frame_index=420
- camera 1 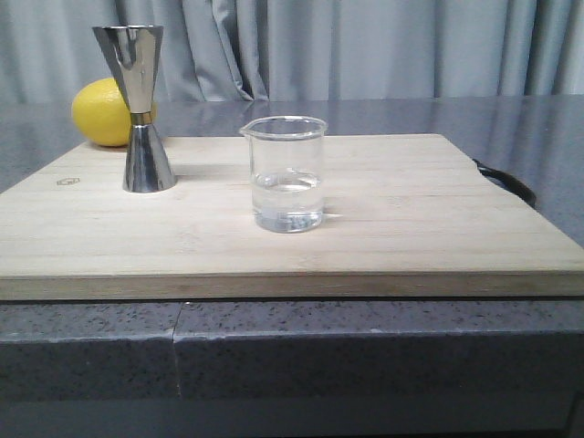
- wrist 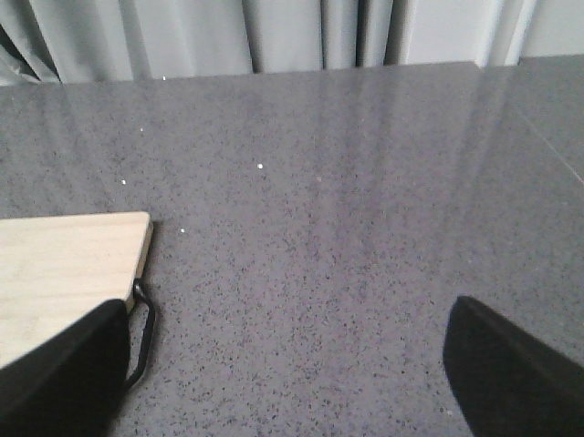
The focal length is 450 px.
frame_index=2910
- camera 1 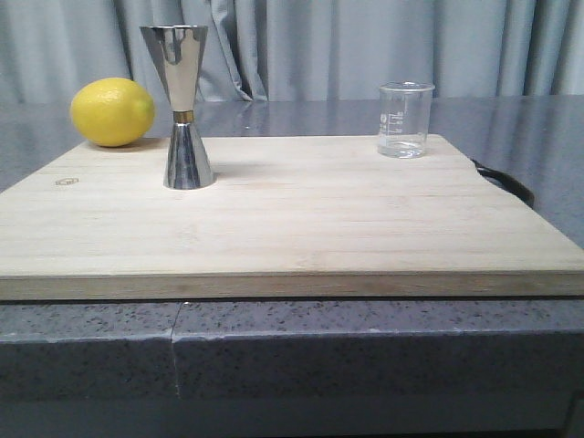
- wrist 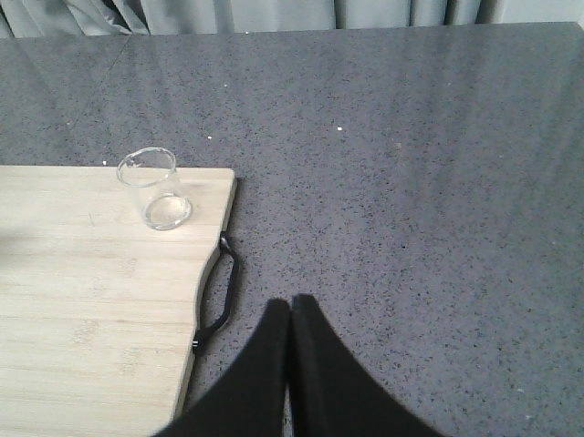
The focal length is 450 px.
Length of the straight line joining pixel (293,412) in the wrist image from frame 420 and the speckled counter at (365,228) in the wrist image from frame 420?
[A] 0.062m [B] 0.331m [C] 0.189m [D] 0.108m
[C] 0.189m
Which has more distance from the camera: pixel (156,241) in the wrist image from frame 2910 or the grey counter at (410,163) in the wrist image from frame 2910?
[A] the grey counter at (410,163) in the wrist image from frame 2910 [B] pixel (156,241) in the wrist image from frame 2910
[A] the grey counter at (410,163) in the wrist image from frame 2910
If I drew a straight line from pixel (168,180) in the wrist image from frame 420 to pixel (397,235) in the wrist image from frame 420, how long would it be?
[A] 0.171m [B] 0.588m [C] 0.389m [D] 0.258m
[D] 0.258m
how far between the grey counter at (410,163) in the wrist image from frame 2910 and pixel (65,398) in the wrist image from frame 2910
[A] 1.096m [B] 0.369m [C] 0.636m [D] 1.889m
[B] 0.369m
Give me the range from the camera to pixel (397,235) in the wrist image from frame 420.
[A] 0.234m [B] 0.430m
[B] 0.430m
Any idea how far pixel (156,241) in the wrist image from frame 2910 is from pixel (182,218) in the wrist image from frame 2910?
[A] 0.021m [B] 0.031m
[B] 0.031m
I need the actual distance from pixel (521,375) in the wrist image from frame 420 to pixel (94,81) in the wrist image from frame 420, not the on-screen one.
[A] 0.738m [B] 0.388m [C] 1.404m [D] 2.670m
[A] 0.738m
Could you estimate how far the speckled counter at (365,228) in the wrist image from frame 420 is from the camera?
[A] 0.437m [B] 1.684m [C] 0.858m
[A] 0.437m
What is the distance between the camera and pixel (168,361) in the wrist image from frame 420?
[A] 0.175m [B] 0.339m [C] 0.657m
[B] 0.339m
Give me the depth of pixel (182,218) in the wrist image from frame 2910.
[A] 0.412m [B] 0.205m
[A] 0.412m
